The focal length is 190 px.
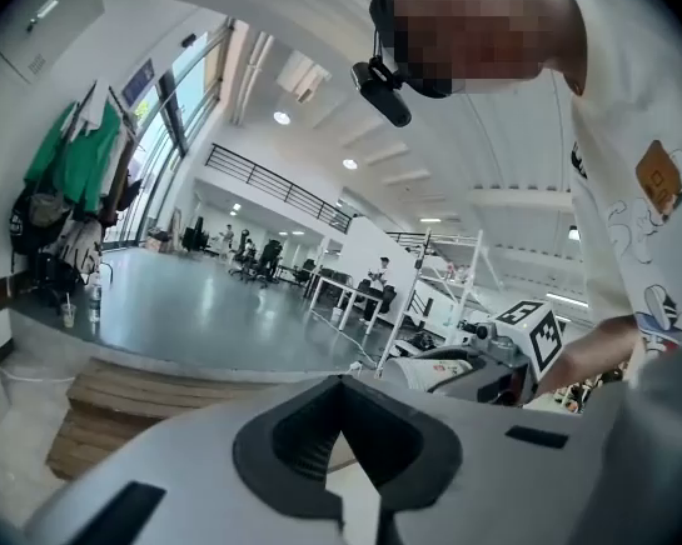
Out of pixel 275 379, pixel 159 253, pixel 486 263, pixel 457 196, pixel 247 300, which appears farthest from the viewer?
pixel 159 253

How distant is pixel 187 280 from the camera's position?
244.1 cm

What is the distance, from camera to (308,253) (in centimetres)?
771.1

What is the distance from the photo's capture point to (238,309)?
7.366 ft

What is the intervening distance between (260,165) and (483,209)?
656.0 cm

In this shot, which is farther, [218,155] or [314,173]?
[314,173]

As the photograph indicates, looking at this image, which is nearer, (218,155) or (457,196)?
(457,196)

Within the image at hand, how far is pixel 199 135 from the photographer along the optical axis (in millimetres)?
3680

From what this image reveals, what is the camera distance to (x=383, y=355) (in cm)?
199.4

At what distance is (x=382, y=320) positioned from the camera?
5699 millimetres

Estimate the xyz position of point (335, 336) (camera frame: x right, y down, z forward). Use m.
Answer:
(-0.070, 0.946, 2.668)

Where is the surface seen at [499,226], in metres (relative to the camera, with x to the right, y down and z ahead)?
(2.771, -0.836, 2.740)

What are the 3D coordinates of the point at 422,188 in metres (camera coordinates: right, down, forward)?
(3.432, -3.601, 7.390)

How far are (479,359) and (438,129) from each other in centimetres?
231.7

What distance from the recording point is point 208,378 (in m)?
0.96

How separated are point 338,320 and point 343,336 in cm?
92.3

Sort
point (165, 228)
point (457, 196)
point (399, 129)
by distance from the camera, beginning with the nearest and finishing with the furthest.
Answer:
point (399, 129)
point (457, 196)
point (165, 228)

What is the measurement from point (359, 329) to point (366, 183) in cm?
678.3

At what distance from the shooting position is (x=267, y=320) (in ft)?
7.43

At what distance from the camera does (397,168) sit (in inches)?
276.57

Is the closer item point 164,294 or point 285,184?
point 164,294

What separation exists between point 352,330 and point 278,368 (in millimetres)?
2191

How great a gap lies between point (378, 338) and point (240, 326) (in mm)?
2619
